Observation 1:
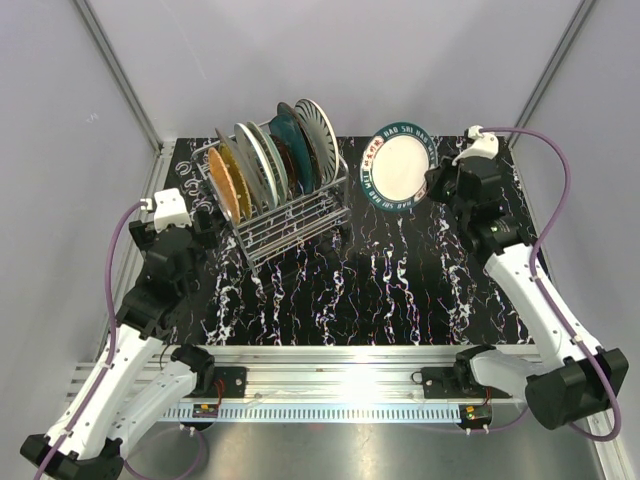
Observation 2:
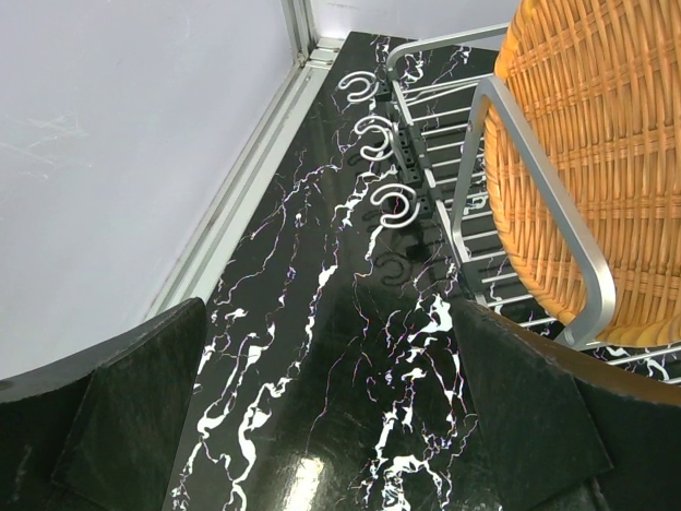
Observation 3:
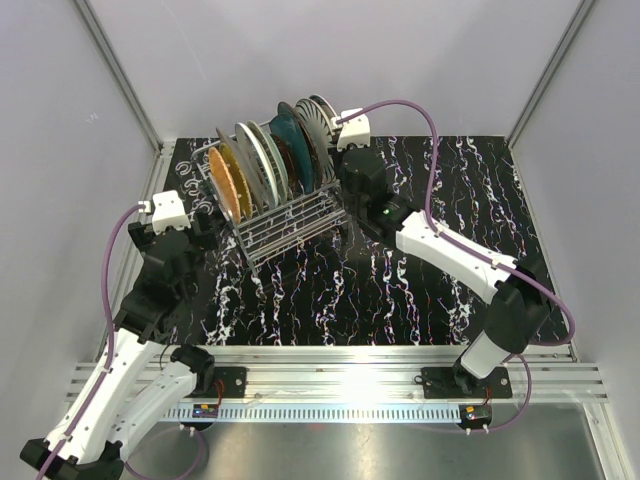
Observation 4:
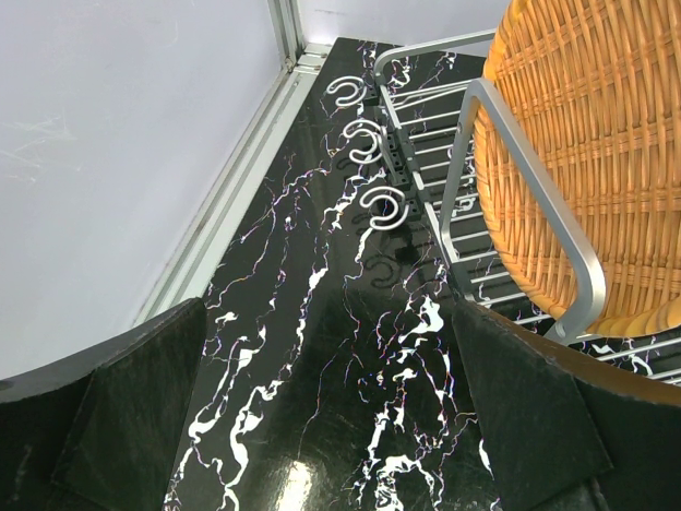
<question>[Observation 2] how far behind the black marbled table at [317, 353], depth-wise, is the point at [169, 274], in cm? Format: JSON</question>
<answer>{"answer_cm": 10.1}</answer>
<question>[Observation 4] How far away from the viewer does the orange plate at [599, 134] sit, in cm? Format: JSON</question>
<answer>{"answer_cm": 18.9}</answer>
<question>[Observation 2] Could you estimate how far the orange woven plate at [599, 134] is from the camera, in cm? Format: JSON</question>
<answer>{"answer_cm": 19.2}</answer>
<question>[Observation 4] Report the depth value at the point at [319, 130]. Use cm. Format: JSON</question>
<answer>{"answer_cm": 56.6}</answer>
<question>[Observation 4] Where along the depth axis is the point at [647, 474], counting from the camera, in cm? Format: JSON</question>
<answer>{"answer_cm": 6.2}</answer>
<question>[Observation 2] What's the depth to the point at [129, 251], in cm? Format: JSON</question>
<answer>{"answer_cm": 45.1}</answer>
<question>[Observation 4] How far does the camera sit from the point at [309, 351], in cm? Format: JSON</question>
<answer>{"answer_cm": 41.9}</answer>
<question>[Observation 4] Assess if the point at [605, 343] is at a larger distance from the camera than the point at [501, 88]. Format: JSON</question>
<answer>{"answer": true}</answer>
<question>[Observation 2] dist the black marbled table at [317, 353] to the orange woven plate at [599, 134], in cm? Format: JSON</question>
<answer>{"answer_cm": 30.5}</answer>
